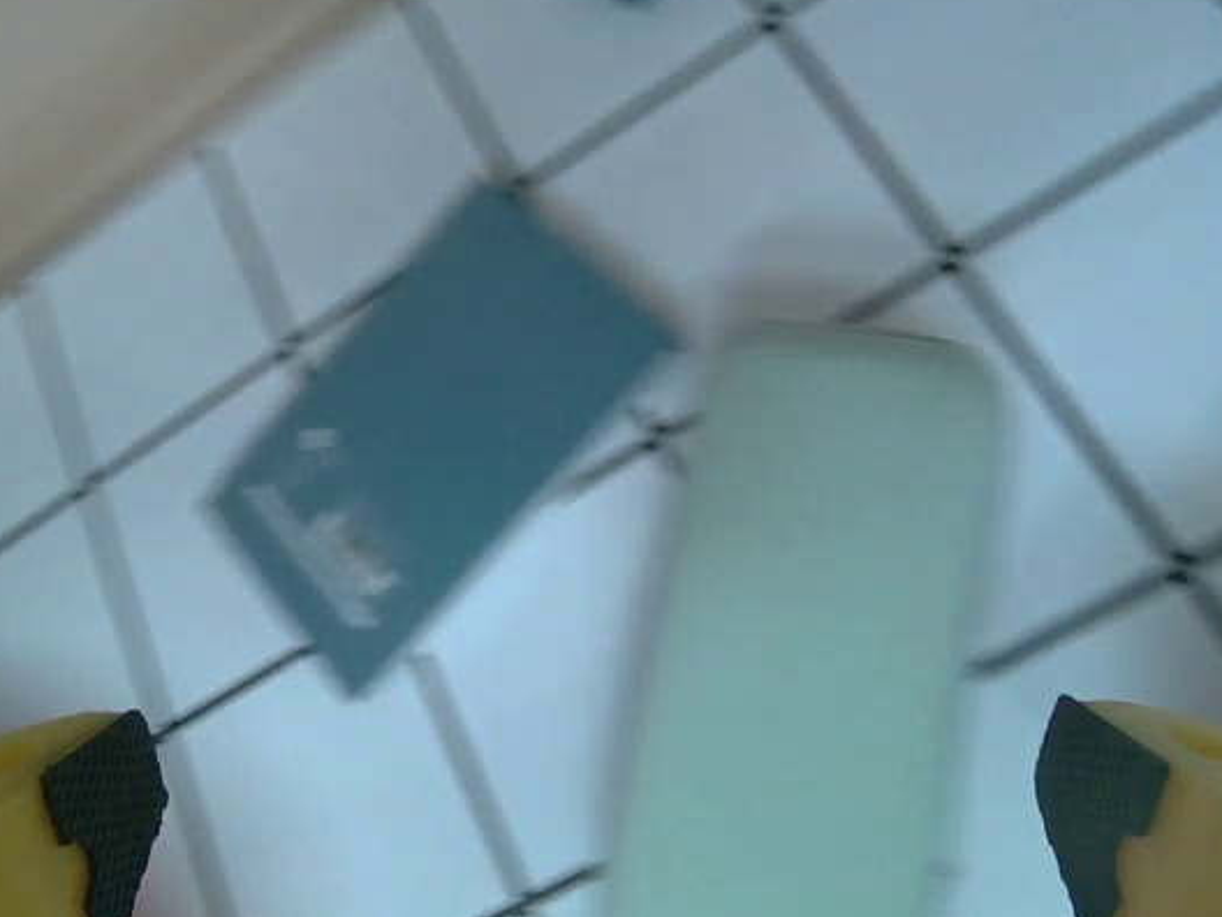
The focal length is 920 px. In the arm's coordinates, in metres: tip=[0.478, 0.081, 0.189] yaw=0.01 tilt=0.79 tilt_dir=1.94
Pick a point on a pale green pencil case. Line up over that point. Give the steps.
Pale green pencil case: at (811, 619)
Going straight down, the gripper lands at: (782, 704)
Gap right in the image ≈ 0.007 m
Gap up in the image ≈ 0.019 m
Image right, in the arm's axes = (cos(yaw), sin(yaw)) = (cos(0.01), sin(0.01)) = (1.000, 0.010)
Image up, in the arm's axes = (-sin(yaw), cos(yaw)) = (-0.010, 1.000)
Move = gap right · image right + gap up · image up = 0.007 · (1.000, 0.010) + 0.019 · (-0.010, 1.000) = (0.007, 0.019) m
New position = tip + move = (0.478, 0.081) + (0.007, 0.019) = (0.485, 0.100) m
Distance to move = √(0.007² + 0.019²) = 0.02025 m
Lined up to begin with (within 0.02 m)? 0.02025 ≥ 0.02, so no
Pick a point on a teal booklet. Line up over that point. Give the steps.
Teal booklet: at (438, 468)
Going straight down, the gripper lands at: (782, 704)
Gap right in the image ≈ -0.105 m
Gap up in the image ≈ 0.070 m
Image right, in the arm's axes = (cos(yaw), sin(yaw)) = (cos(0.01), sin(0.01)) = (1.000, 0.010)
Image up, in the arm's axes = (-sin(yaw), cos(yaw)) = (-0.010, 1.000)
Move = gap right · image right + gap up · image up = -0.105 · (1.000, 0.010) + 0.070 · (-0.010, 1.000) = (-0.106, 0.069) m
New position = tip + move = (0.478, 0.081) + (-0.106, 0.069) = (0.372, 0.150) m
Distance to move = √((-0.106)² + 0.069²) = 0.126 m
Lined up to begin with (within 0.02 m)? 0.126 ≥ 0.02, so no
